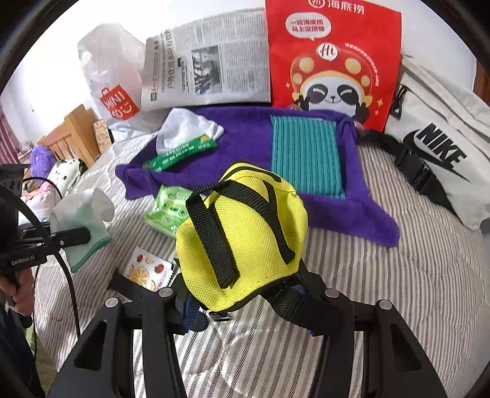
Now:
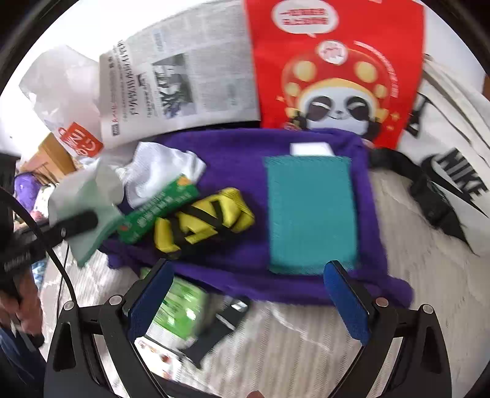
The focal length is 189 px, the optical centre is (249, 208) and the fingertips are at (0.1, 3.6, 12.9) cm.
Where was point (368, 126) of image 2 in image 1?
[356, 109]
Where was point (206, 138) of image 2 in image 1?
[227, 112]
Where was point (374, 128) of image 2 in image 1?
[361, 111]
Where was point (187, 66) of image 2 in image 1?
[220, 55]
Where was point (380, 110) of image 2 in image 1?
[365, 97]
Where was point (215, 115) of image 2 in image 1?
[236, 95]
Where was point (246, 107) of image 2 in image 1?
[261, 90]
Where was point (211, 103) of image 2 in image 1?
[234, 85]
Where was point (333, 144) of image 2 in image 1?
[327, 120]
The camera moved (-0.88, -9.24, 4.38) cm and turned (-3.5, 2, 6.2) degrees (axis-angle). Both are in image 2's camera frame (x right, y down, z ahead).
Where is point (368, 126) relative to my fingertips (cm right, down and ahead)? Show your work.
In image 1: (356, 109)
Lens distortion: too large to triangulate
Depth ≈ 21.3 cm
Right of the camera ≈ 17.3 cm
Down from the camera ≈ -11.8 cm
Offset = (right, down, depth) - fingertips = (17.3, -11.8, 21.3) - (0.1, 3.6, 12.9) = (17.2, -15.4, 8.4) cm
Between the fingers? no
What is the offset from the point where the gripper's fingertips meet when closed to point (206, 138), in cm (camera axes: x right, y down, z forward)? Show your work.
In image 1: (227, 112)
Lens distortion: too large to triangulate
Depth ≈ 27.7 cm
Right of the camera ≈ -6.6 cm
Down from the camera ≈ -10.9 cm
Offset = (right, down, depth) - fingertips = (-6.6, -10.9, 27.7) - (0.1, 3.6, 12.9) = (-6.7, -14.5, 14.8) cm
Between the fingers? no
